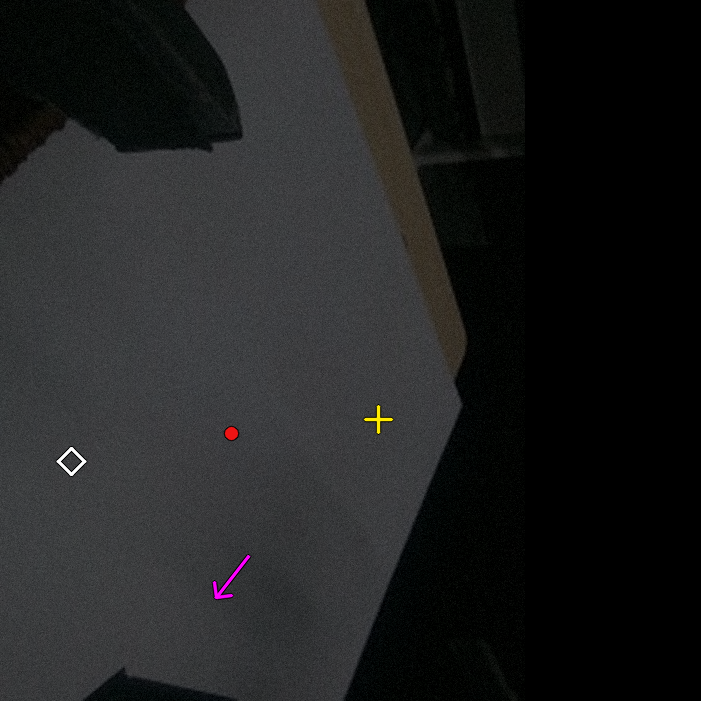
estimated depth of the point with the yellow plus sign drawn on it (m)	0.55
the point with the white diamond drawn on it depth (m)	0.28
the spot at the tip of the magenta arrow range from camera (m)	0.39
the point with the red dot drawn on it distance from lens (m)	0.38
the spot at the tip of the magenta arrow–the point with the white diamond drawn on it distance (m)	0.17
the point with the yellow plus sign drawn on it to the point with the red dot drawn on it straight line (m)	0.22
